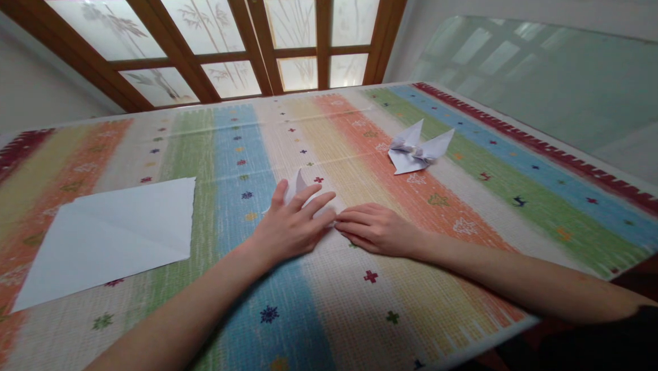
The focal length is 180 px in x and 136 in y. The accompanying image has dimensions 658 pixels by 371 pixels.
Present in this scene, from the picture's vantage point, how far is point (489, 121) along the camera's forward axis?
1.780 ft

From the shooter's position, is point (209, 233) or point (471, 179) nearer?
point (209, 233)

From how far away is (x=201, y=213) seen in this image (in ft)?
1.03

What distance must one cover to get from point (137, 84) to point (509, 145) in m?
2.53

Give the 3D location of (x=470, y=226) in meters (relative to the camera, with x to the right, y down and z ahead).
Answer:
(0.248, 0.095, 0.314)

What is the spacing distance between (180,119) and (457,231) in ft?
2.59

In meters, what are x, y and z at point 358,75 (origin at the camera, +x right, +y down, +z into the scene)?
(0.307, -1.539, 1.870)

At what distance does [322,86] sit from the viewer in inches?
74.69

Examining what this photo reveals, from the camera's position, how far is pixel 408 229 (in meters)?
0.26

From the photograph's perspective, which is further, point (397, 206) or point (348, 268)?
point (397, 206)

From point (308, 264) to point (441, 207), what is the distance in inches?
10.73

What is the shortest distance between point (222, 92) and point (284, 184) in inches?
82.86

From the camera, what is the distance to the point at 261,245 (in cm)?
21.9

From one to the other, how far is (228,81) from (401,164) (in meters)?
2.03

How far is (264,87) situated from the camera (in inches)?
68.79

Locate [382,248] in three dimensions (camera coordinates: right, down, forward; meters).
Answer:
(0.074, 0.117, 0.246)

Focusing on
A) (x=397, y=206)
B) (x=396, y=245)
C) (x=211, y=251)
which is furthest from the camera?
(x=397, y=206)

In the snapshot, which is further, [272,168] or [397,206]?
[272,168]

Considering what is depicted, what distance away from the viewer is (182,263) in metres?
0.26

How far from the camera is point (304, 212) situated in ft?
0.74

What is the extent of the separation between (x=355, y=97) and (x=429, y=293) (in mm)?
721

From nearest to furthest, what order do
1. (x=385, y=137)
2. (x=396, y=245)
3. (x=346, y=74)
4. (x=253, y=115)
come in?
1. (x=396, y=245)
2. (x=385, y=137)
3. (x=253, y=115)
4. (x=346, y=74)

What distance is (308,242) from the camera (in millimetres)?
240
